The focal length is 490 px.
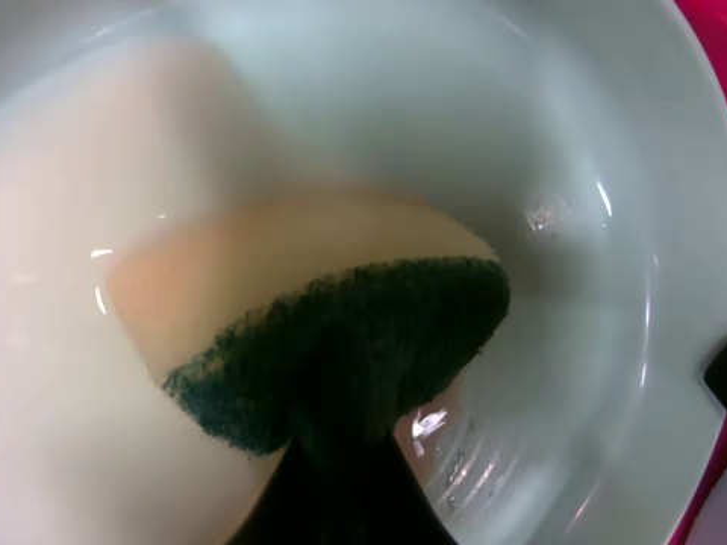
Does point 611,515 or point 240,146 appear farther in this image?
point 611,515

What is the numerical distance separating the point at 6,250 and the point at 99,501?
0.046 meters

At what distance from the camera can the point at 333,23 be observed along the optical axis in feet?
0.251

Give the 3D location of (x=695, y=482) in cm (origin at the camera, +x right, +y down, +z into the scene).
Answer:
(9.0, 5.7, 13.5)

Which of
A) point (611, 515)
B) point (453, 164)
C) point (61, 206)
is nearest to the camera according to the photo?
point (61, 206)

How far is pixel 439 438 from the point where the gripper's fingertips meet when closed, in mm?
25

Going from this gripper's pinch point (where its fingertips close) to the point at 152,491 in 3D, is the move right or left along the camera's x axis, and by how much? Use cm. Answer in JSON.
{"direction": "left", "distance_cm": 3.4}

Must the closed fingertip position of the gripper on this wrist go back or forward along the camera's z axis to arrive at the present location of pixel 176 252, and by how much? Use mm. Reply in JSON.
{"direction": "back", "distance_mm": 17}

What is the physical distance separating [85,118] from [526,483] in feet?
0.394

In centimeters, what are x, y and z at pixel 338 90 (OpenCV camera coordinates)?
(-0.4, -3.0, 8.0)

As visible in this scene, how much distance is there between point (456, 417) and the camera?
109 mm

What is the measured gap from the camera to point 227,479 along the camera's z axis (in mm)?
91

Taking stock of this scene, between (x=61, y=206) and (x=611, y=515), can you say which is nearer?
(x=61, y=206)

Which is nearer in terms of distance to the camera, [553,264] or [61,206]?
[61,206]

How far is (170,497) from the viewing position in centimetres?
8.8

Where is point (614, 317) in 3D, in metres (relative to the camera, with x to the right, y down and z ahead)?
(0.060, 0.011, 0.119)

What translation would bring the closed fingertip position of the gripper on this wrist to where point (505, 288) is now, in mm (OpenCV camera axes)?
(33, -31, 7)

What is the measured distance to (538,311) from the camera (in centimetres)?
11.0

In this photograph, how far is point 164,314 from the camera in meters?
0.080

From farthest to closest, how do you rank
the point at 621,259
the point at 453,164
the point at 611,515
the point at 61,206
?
the point at 611,515, the point at 621,259, the point at 453,164, the point at 61,206

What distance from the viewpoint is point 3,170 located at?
0.065 meters

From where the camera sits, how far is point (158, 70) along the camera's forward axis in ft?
0.225

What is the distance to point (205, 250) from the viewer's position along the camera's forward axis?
0.079 meters

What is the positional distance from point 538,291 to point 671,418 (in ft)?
0.199

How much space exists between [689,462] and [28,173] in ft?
0.537
